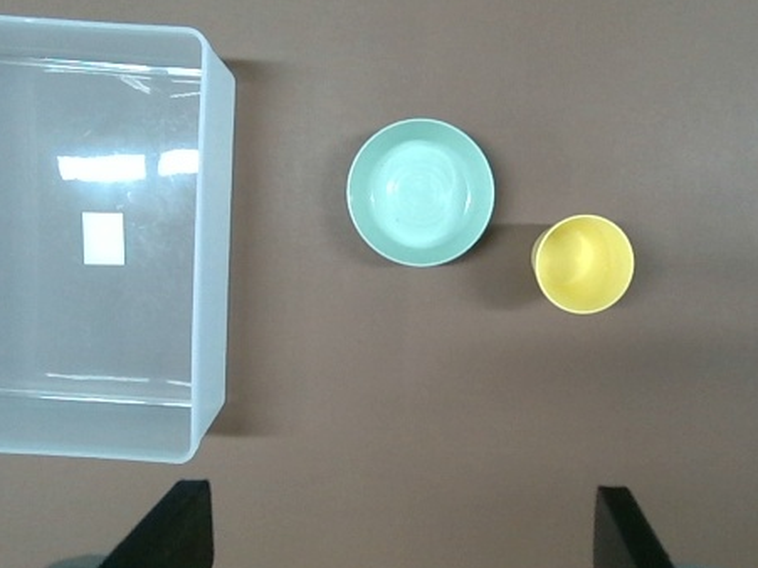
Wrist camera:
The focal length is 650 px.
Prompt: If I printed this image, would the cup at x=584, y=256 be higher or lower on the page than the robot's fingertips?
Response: The cup at x=584, y=256 is higher in the image.

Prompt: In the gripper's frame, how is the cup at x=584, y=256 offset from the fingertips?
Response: Shift 12.9 centimeters to the right, 4.4 centimeters up and 40.4 centimeters forward.

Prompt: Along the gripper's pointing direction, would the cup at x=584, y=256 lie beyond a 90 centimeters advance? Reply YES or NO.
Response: NO.

